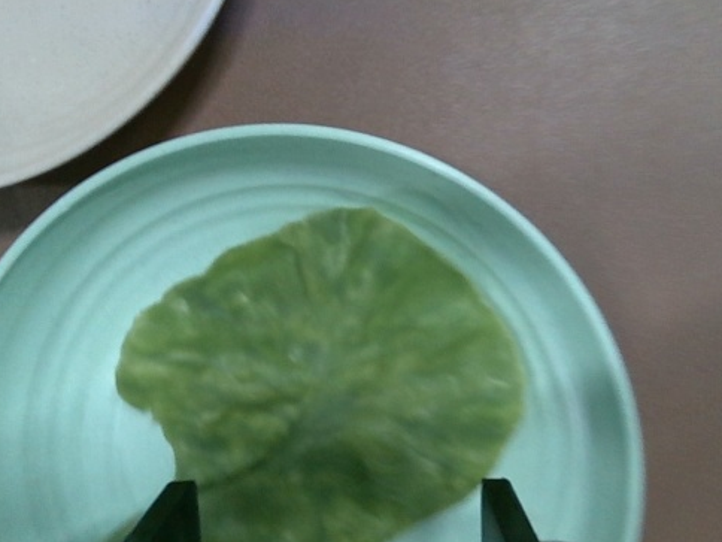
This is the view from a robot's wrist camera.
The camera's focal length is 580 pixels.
Seen through the front of a slide of this image, which side holds the plate at (26, 417), right or left?
Answer:
left
If the image were rotated by four quarter turns, would the plate at (26, 417) sit on the left or right?
Answer:
left
